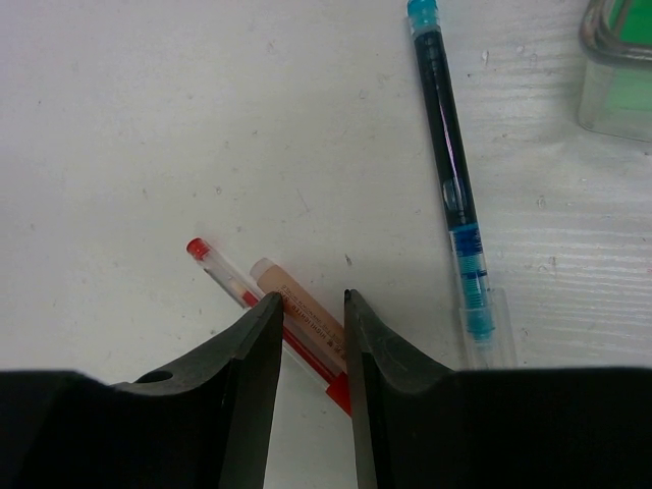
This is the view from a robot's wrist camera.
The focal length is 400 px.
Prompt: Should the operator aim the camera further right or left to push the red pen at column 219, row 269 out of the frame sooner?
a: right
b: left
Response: a

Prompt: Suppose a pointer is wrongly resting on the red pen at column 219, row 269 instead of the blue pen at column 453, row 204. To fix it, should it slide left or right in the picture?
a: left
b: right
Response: b

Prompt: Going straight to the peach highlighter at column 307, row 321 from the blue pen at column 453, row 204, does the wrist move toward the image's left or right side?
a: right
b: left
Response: b

